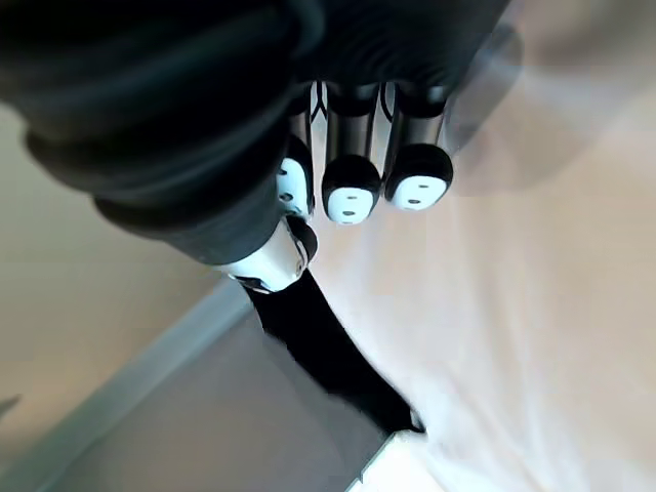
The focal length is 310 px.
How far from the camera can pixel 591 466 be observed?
198 mm

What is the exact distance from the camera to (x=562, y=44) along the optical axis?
11.0 cm

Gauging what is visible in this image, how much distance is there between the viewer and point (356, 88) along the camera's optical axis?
0.089m

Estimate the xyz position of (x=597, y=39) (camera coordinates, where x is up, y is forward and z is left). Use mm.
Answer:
(75, 103, -95)

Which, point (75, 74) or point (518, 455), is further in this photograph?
point (518, 455)

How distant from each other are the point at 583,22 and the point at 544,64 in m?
0.016

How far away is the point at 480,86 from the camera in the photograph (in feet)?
0.442

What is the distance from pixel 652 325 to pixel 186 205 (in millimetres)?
196

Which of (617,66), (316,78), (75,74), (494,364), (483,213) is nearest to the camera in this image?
(75,74)

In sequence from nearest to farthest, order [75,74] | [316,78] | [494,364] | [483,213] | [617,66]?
[75,74], [316,78], [617,66], [483,213], [494,364]

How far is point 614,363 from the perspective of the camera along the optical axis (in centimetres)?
15.6

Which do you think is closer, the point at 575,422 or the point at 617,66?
the point at 617,66

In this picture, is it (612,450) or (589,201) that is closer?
(589,201)

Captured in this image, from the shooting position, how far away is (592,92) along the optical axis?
0.111 metres

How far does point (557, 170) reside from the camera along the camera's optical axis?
0.434 feet

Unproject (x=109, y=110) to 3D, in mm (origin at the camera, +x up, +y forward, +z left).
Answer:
(22, 46, 31)

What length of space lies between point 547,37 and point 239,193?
0.129 metres

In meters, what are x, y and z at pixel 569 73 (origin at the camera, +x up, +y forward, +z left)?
(0.068, 0.113, -0.092)

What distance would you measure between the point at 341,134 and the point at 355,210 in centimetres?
2.6

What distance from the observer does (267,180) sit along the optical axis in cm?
6.9

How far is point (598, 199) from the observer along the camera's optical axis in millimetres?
127

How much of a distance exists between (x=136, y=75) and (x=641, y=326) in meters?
0.206

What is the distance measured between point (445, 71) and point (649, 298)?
14.3 cm
